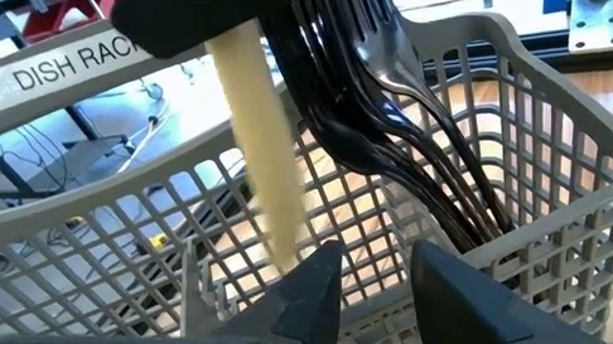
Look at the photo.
Prompt: Which is nearer to the camera, would you say: pixel (556, 42) or pixel (189, 161)?
Response: Pixel (189, 161) is closer.

Prompt: Pixel (100, 29): more than 0.3 meters from the lens or not?
Response: No.

Prompt: What's the range from the camera to pixel (396, 323)?
Response: Depth: 0.133 meters.

Prompt: How far off is pixel (541, 56) from whoever took this picture?
Response: Close to 0.389 meters.

Prompt: I'd like to know which is nearer the camera: pixel (360, 22) or pixel (534, 311).
Response: Pixel (534, 311) is in front.

